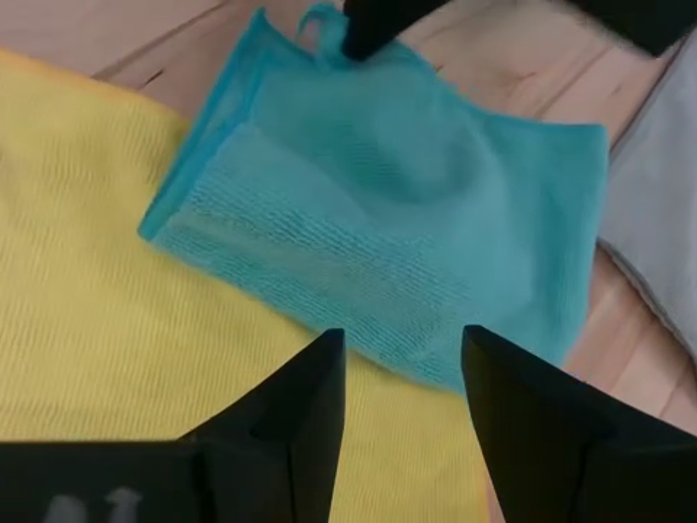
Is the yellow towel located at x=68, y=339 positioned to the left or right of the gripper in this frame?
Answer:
Left.
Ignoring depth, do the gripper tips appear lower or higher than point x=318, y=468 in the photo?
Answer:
Higher.
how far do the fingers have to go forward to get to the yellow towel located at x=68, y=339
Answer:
6.0 centimetres.
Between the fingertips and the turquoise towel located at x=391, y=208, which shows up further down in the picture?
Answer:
The fingertips.
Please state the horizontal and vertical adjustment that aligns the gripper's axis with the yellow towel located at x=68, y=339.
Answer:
Left 12.0 centimetres, down 3.1 centimetres.
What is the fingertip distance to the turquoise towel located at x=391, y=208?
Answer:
9.6 centimetres.
